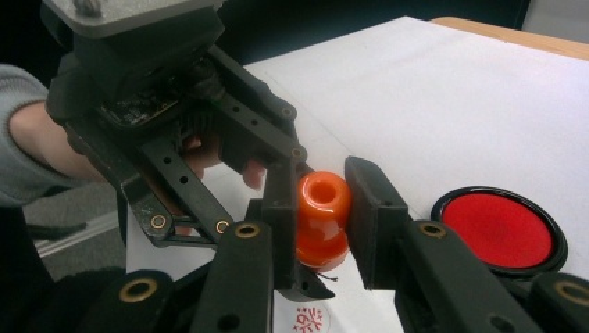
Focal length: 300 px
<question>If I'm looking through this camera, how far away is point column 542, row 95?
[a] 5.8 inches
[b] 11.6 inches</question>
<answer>b</answer>
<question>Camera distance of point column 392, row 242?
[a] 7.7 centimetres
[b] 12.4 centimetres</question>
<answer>a</answer>
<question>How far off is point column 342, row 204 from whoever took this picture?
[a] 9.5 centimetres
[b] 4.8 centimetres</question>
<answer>a</answer>
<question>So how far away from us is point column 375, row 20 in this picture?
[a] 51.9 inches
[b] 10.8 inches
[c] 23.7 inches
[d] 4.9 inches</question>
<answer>c</answer>
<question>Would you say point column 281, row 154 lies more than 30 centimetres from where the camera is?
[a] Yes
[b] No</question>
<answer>b</answer>
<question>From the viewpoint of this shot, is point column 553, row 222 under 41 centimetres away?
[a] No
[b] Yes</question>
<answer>b</answer>
